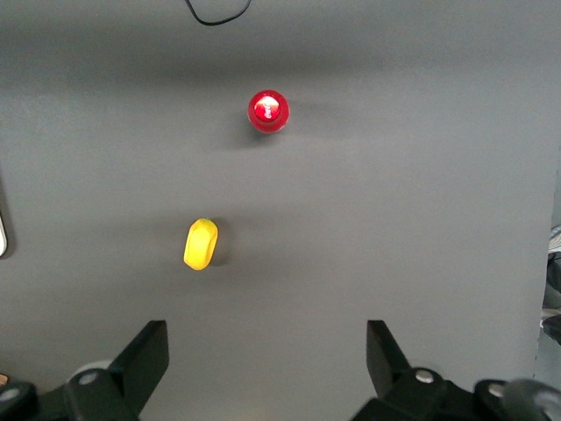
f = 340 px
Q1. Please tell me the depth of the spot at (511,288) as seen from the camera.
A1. 60.2 cm or so.

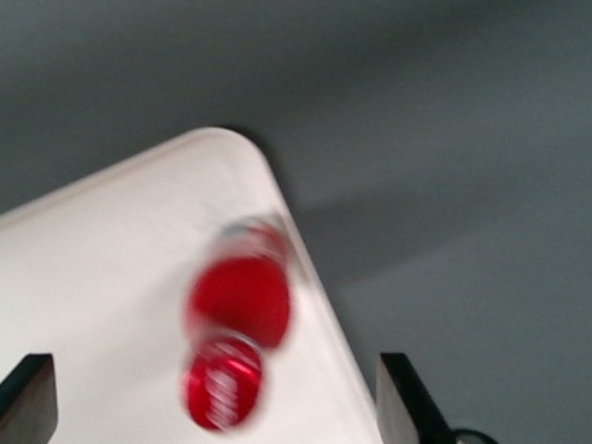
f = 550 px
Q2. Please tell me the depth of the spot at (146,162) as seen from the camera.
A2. 33.8 cm or so.

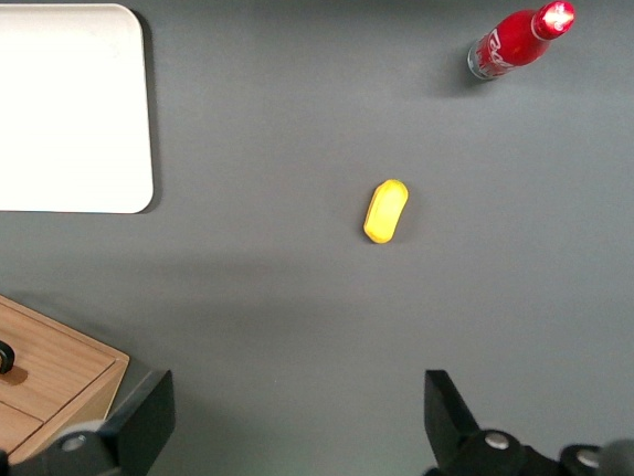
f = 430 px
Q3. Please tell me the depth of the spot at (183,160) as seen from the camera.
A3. 57.2 cm or so.

